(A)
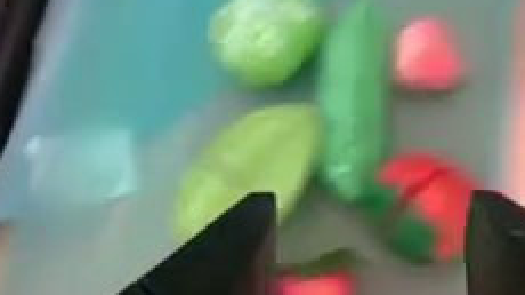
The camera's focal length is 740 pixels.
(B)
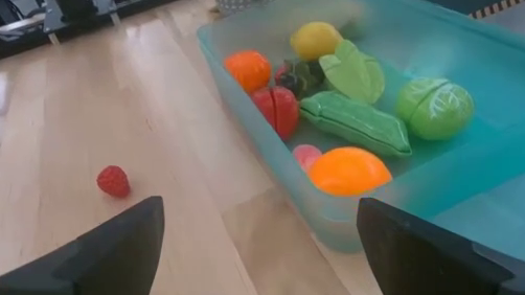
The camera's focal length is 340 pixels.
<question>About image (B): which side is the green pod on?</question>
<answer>right</answer>
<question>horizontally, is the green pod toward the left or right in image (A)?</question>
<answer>right</answer>
